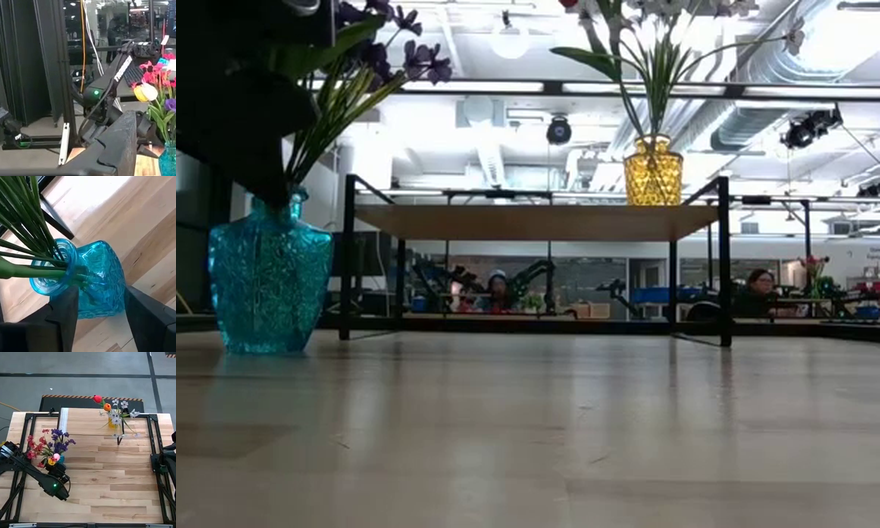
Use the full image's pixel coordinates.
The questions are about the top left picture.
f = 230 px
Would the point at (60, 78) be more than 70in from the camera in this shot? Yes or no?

no

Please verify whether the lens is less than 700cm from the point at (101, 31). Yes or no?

yes

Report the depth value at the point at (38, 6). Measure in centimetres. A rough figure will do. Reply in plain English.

The range from the camera to the point at (38, 6) is 268cm.

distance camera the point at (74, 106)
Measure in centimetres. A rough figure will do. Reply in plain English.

From the lens, the point at (74, 106) is about 95cm away.

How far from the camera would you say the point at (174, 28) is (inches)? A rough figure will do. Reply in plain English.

Looking through the camera, the point at (174, 28) is about 59in away.

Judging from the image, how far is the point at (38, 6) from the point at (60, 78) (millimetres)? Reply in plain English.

The point at (38, 6) and the point at (60, 78) are 2063mm apart.

